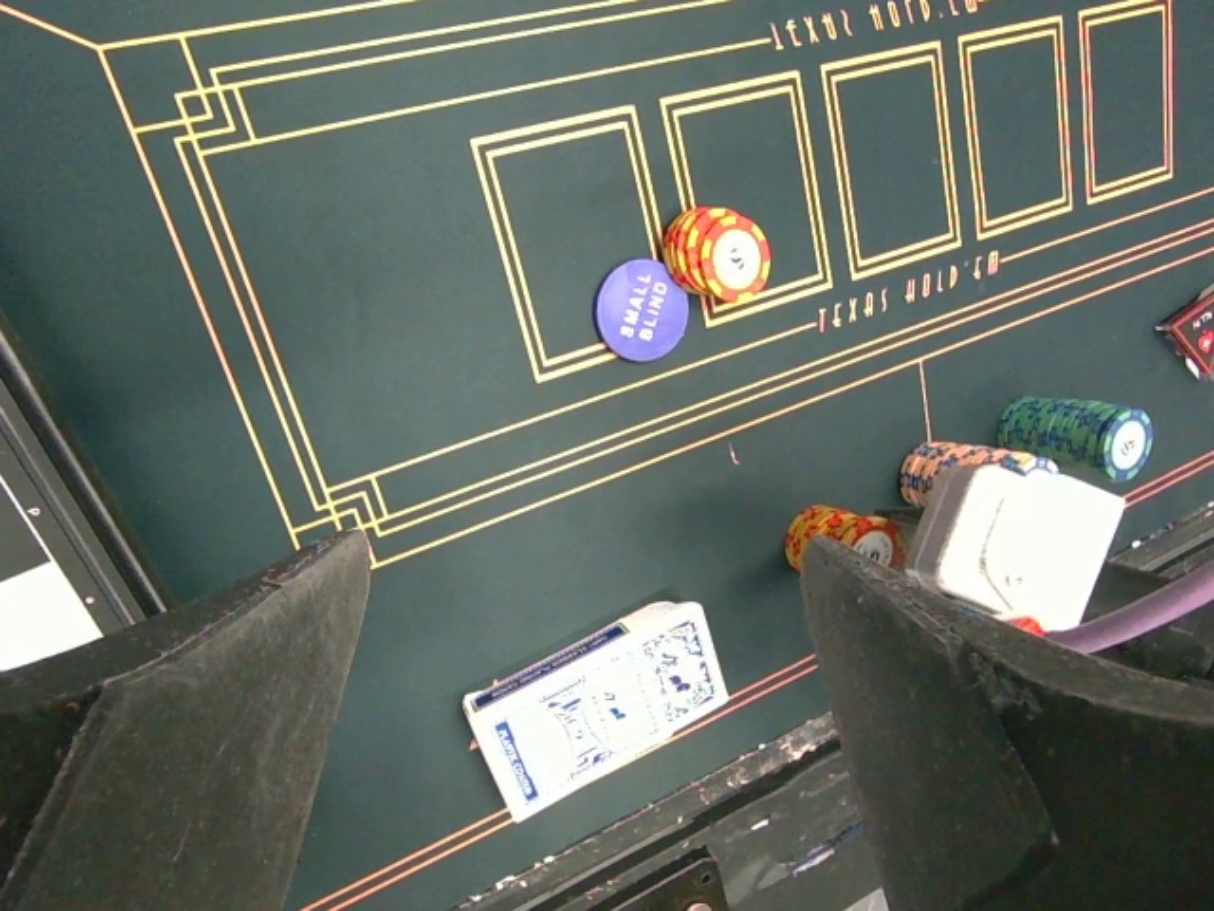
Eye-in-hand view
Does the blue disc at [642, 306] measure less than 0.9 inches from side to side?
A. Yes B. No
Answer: B
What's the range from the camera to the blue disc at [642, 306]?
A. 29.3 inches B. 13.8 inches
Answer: B
